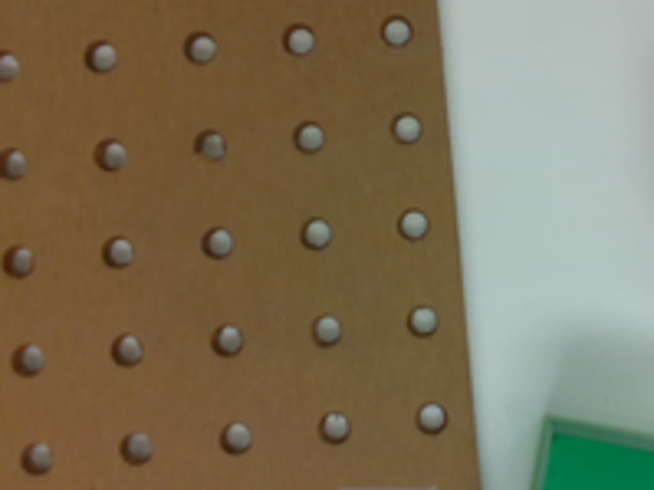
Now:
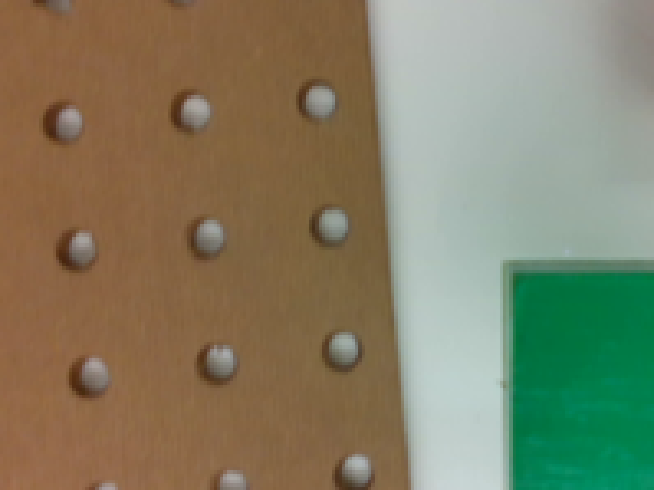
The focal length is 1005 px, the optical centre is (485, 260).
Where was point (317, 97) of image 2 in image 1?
[412, 221]
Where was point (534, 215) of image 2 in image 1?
[579, 312]
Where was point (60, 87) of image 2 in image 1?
[215, 215]
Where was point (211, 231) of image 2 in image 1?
[330, 325]
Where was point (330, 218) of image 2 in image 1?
[421, 315]
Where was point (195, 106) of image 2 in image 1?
[318, 229]
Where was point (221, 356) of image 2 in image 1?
[337, 422]
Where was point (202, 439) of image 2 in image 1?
[322, 487]
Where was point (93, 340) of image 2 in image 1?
[239, 410]
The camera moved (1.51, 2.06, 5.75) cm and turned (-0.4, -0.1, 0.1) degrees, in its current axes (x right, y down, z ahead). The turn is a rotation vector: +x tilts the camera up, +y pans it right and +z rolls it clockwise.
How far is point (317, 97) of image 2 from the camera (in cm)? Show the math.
Same point in image 1: (412, 221)
Lens distortion: small
Corrected for the turn = (412, 221) rotated by (0.4, 0.1, -0.1) degrees = (414, 214)
Shift in y = 214 - 97 = 117 px
Pixels from centre = 214 - 260 = -46 px
Depth = (focal length * move down - pixels from centre * move ahead) / shift = (1005 * 2.06 - (-46) * 5.75) / 117 = (2070.3 - (-264.5)) / 117 = 2334.8 / 117 = 20.0 cm
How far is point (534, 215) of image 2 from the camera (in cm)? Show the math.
Same point in image 1: (579, 312)
Lens distortion: small
Corrected for the turn = (579, 312) rotated by (0.4, 0.1, -0.1) degrees = (581, 305)
Shift in y = 305 - 215 = 90 px
Pixels from centre = 305 - 260 = 45 px
Depth = (focal length * move down - pixels from centre * move ahead) / shift = (1005 * 2.06 - 45 * 5.75) / 90 = (2070.3 - 258.75) / 90 = 1811.55 / 90 = 20.1 cm
